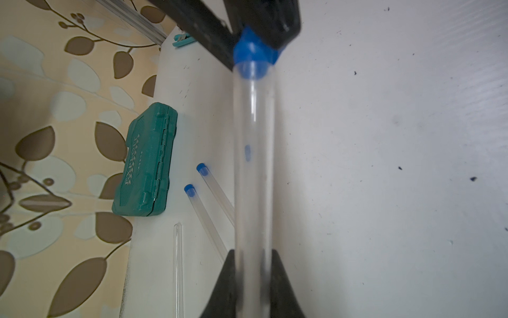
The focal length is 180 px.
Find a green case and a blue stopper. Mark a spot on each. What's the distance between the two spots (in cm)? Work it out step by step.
Green case: at (141, 190), depth ≈ 35.7 cm
Blue stopper: at (203, 171), depth ≈ 31.5 cm
Offset in the image plane ≈ 14.2 cm
Depth offset = 35.7 - 31.5 = 4.2 cm
Straight-line distance = √(offset in the image plane² + depth offset²) = √(14.2² + 4.2²) = 14.8 cm
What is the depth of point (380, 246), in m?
0.15
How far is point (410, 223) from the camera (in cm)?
13.9
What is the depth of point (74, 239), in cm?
41.6
